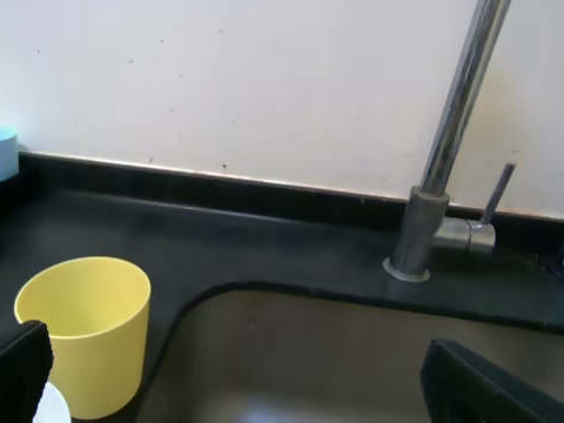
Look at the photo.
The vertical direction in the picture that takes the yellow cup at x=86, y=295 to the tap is up.
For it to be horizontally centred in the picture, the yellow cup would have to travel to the right.
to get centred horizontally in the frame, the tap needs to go left.
